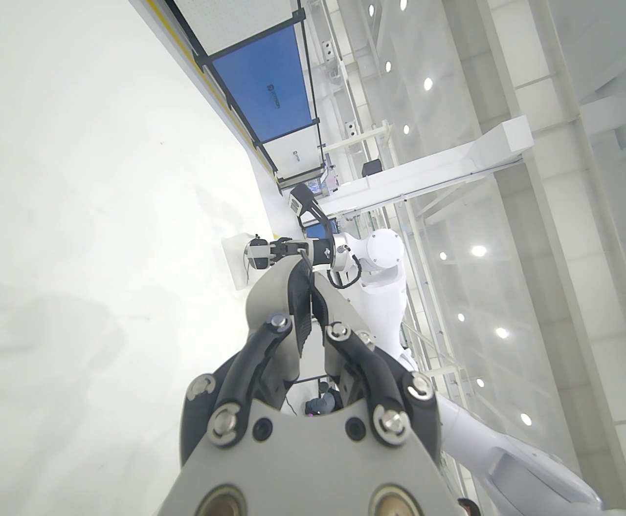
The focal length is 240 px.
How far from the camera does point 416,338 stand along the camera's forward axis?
537.2 centimetres

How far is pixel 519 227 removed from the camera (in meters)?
2.84

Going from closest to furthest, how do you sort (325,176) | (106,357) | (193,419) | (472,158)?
(193,419) < (106,357) < (472,158) < (325,176)

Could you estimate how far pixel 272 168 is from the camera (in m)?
3.92

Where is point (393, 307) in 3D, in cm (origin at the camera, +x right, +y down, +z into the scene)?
(15.8, 6.3, 40.7)

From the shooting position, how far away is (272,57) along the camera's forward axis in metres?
2.06

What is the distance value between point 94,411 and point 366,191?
348.8 centimetres

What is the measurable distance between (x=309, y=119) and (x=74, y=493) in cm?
355.0

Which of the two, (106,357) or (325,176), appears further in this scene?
(325,176)

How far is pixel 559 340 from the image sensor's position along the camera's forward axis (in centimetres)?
269.1

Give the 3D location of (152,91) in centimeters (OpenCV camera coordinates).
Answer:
(-21.6, -25.4, 30.3)

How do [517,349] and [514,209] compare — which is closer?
[514,209]

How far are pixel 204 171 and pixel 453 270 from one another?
15.837 ft

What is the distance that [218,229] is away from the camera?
1.331 feet

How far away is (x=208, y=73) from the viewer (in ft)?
6.87

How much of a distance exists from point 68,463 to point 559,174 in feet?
12.22

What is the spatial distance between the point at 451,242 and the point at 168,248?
4782 millimetres

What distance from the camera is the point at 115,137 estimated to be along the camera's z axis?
22.6 centimetres

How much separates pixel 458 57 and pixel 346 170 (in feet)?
7.32

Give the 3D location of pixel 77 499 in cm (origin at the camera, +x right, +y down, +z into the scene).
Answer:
(-13.7, 13.4, 11.8)

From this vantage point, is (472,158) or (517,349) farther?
(517,349)

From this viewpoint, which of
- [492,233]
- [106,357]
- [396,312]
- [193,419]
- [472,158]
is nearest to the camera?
[193,419]

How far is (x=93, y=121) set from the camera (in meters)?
0.20
